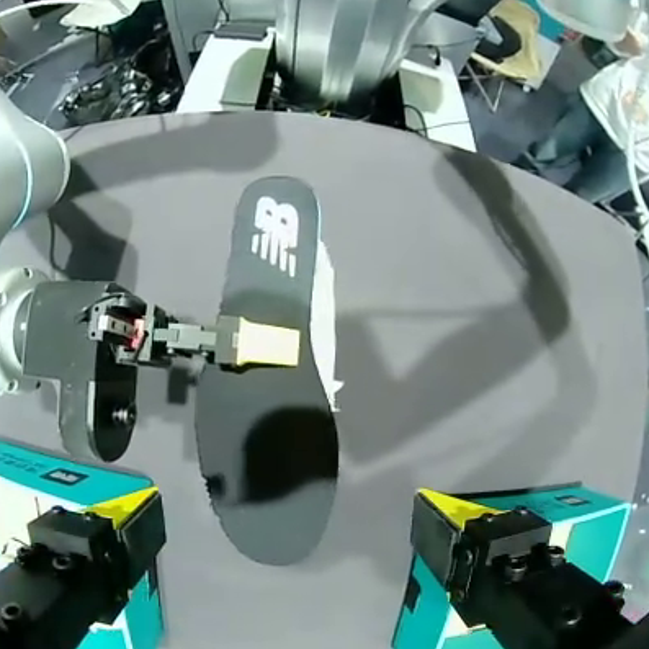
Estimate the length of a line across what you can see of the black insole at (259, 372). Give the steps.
True size ≈ 7.2 cm
Opposite edges: (200, 377), (316, 368)
Apparent size = √((316 − 200)² + (377 − 368)²) = 116 px
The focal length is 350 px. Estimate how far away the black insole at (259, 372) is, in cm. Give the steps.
Distance from the camera = focal length × true size / apparent size = 350 × 7.2 / 116 = 21.7 cm
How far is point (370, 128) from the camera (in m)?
0.488
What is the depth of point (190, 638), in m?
0.428
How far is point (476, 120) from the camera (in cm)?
138.1
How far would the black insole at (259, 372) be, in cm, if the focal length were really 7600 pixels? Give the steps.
Distance from the camera = focal length × true size / apparent size = 7600 × 7.2 / 116 = 471.7 cm
